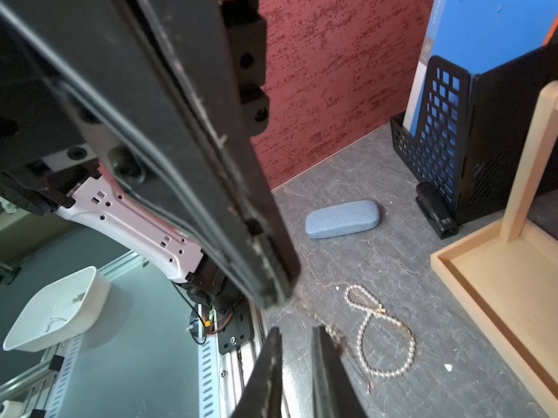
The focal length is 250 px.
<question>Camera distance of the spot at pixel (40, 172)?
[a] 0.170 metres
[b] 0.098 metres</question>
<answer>b</answer>
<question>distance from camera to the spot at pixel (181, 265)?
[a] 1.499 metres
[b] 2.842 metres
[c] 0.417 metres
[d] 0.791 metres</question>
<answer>c</answer>
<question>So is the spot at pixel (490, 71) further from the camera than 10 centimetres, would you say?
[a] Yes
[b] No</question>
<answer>a</answer>
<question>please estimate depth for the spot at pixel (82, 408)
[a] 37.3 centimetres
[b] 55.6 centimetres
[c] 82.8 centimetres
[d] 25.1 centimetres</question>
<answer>b</answer>
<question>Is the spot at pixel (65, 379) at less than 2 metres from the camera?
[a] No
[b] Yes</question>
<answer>b</answer>
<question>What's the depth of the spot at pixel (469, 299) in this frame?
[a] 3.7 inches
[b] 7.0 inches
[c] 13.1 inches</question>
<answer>c</answer>
